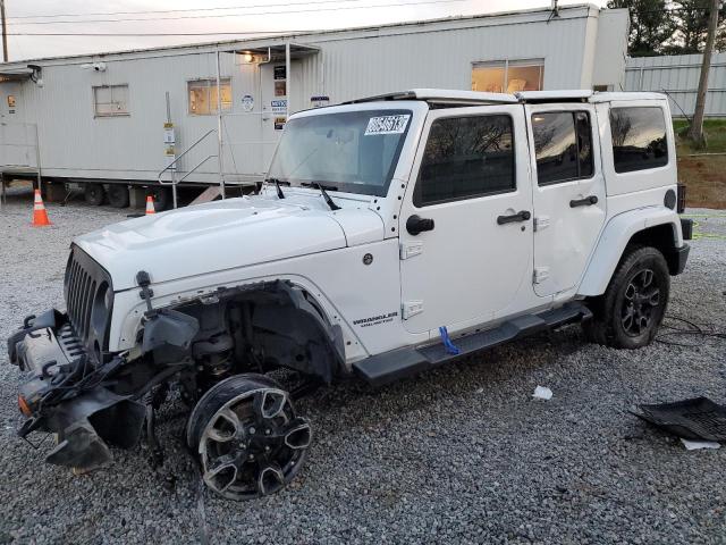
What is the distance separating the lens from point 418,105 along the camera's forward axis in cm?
369

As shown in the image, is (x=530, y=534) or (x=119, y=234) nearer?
(x=530, y=534)

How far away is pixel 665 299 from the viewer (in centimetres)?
520

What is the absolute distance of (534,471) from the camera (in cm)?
334

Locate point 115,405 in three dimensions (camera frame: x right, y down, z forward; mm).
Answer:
(-1118, 601, 2734)

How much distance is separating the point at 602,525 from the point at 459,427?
1.12 meters

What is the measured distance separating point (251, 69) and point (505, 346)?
31.1 feet

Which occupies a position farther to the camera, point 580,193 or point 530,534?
point 580,193

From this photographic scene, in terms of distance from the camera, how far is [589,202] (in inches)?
179

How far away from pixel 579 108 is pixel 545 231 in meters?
1.02

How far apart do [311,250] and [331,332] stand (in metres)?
0.45

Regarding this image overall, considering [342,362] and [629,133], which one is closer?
[342,362]

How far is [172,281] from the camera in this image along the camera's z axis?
2910 millimetres

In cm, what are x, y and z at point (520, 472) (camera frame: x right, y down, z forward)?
(86, 110, 333)

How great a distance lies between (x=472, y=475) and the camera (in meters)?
3.32

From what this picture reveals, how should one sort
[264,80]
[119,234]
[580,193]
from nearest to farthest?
[119,234] < [580,193] < [264,80]

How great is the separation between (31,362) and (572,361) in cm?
382

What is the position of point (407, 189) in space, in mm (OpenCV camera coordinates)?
(261, -487, 3537)

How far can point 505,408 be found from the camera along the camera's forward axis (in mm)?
4113

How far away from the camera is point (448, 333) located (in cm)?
389

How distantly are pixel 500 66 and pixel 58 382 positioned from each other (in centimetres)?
974

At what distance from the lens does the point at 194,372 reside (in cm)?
318

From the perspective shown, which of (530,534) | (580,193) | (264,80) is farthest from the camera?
(264,80)
